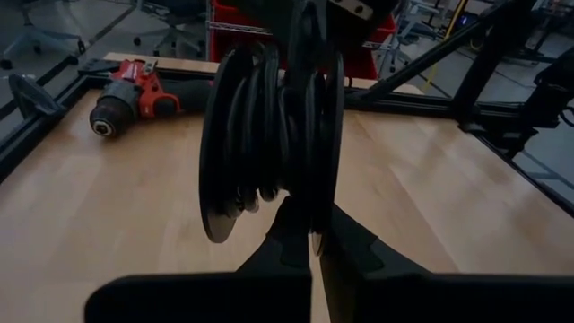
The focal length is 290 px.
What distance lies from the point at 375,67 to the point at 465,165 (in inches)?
66.75

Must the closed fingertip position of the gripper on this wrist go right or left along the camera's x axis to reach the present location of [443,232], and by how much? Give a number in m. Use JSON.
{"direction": "right", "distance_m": 0.174}

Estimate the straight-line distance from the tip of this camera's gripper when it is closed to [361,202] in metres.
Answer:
0.269

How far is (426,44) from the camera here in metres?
3.463

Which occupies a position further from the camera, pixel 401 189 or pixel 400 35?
pixel 400 35

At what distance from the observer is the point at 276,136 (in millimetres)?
92

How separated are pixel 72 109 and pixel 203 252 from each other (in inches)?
12.86

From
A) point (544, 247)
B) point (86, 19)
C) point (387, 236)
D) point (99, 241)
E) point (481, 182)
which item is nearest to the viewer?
point (99, 241)

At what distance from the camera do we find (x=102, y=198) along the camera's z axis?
0.301 metres

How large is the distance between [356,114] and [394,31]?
1505 mm

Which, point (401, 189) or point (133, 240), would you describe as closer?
point (133, 240)

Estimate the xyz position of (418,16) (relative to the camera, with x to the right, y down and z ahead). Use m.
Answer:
(1.526, -1.736, 3.394)

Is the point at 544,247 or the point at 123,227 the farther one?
the point at 544,247

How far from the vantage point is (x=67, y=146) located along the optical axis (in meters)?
0.356

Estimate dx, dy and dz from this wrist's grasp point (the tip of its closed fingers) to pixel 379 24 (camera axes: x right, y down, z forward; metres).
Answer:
(0.064, -0.133, 0.127)

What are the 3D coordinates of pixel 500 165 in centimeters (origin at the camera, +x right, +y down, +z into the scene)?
(37.0, 0.3, 50.1)

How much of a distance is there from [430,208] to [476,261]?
0.263 feet

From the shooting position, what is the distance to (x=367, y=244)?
0.232 feet

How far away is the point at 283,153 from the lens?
9.2 cm

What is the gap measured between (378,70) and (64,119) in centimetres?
196.9

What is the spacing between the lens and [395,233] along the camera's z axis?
330 mm

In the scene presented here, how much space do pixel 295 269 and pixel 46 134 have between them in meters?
0.439

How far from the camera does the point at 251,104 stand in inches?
3.68

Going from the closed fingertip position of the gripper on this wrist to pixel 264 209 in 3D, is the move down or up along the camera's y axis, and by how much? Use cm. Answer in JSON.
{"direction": "down", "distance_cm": 3.2}

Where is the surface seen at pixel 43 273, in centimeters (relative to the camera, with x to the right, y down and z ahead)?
(-19.7, 8.8, 23.1)

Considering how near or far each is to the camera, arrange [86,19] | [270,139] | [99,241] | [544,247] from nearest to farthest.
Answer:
[270,139] < [99,241] < [544,247] < [86,19]

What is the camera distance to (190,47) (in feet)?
9.801
